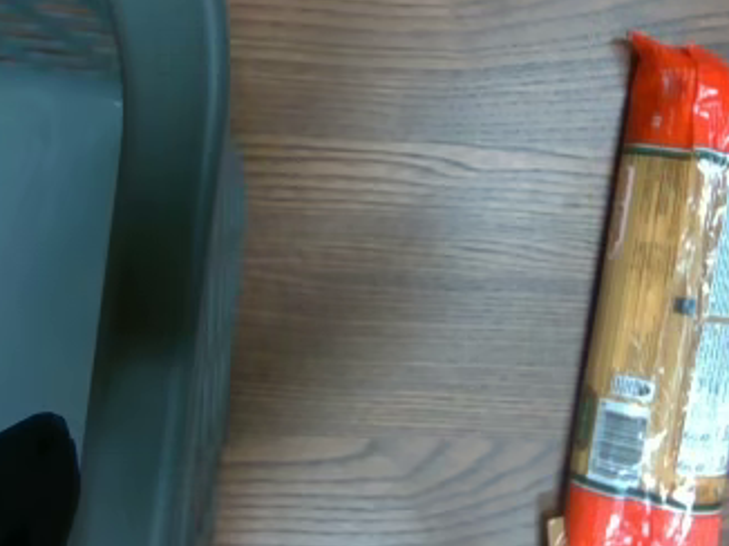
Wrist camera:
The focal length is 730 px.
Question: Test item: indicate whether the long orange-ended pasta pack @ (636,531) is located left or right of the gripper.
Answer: Right

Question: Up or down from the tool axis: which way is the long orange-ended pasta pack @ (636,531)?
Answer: Down

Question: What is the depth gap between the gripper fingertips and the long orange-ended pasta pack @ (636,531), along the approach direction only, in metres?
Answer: 0.192 metres

